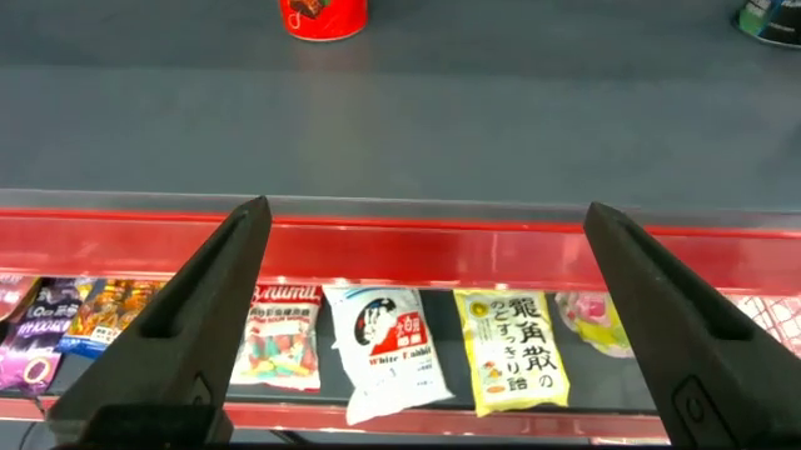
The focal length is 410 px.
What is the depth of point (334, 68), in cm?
24.0
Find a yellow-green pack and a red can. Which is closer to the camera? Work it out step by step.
Yellow-green pack: at (518, 376), depth: about 45.3 cm
Red can: at (316, 25), depth: about 25.7 cm
Depths: 25.7 < 45.3
Closer to the camera: red can
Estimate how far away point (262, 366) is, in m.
0.457
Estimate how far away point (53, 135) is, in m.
0.208
